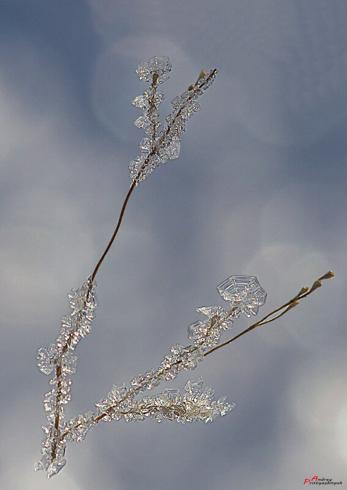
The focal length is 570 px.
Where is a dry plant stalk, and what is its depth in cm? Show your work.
Pixel: (178, 353)
Edge pixels: (55, 472), (202, 71)
Apparent span = sqrt((202 - 55)**2 + (472 - 71)**2) = 427 px
True span ~ 4.2 cm
Depth = focal length * true span / apparent span = 570 * 4.2 / 427 = 5.6 cm
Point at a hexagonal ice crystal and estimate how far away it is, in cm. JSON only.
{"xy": [243, 294], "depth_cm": 5.7}
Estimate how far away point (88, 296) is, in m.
0.056
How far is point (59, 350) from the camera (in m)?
0.056
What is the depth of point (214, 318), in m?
0.058
